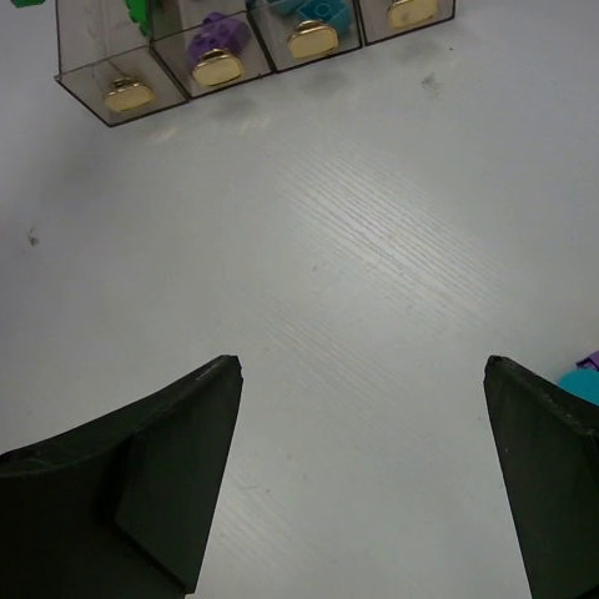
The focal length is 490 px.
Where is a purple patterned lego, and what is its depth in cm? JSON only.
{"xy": [221, 31], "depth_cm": 36.7}
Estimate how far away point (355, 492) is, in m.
0.32
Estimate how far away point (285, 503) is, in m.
0.32
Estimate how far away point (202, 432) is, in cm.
11.7
